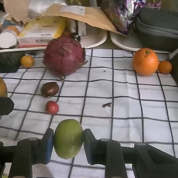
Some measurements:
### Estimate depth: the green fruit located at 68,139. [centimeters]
13.6cm or so.

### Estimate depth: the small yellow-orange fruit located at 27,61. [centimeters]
35.9cm or so.

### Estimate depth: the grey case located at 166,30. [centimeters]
28.0cm or so.

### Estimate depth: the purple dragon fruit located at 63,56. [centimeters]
28.6cm or so.

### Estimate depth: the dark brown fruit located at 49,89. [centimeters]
28.3cm or so.

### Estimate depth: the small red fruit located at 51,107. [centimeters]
26.1cm or so.

